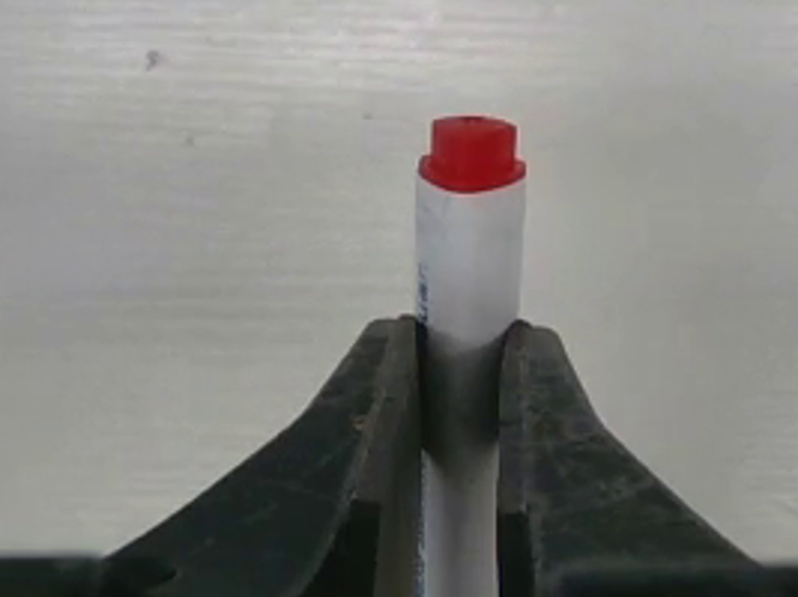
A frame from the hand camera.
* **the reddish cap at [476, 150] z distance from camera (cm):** 13
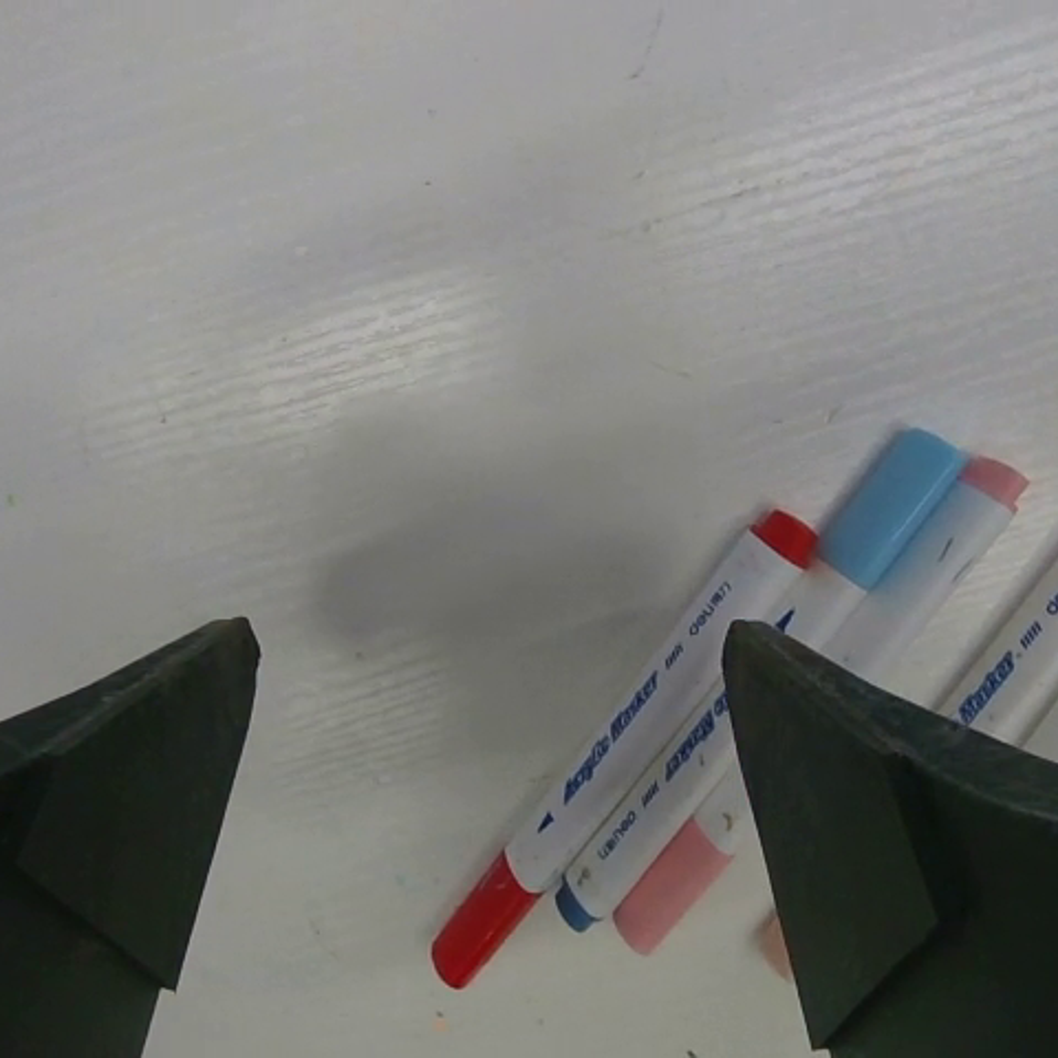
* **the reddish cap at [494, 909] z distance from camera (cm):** 18
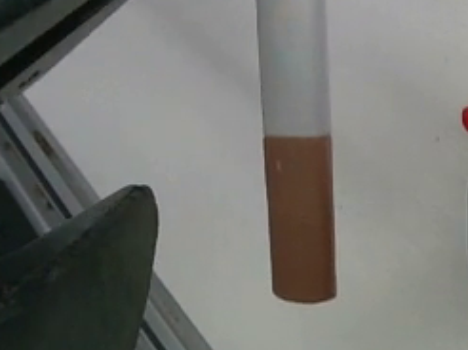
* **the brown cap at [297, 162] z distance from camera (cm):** 13
